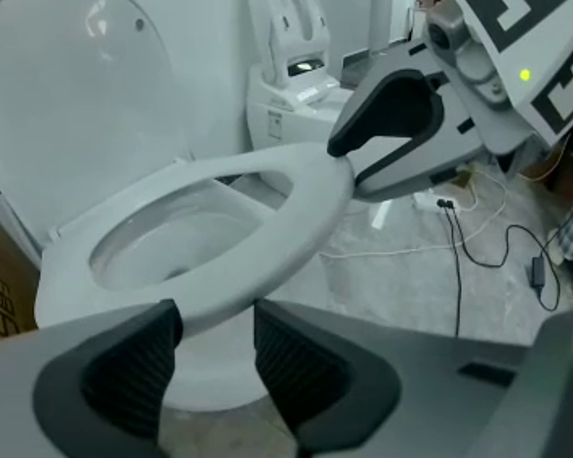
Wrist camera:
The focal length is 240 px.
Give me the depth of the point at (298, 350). 9.0 centimeters
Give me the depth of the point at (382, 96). 17.3 centimeters
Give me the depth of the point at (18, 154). 19.3 centimeters
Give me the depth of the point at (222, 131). 89.5 centimeters
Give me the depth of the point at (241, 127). 98.7 centimeters
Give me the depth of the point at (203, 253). 52.6 centimeters
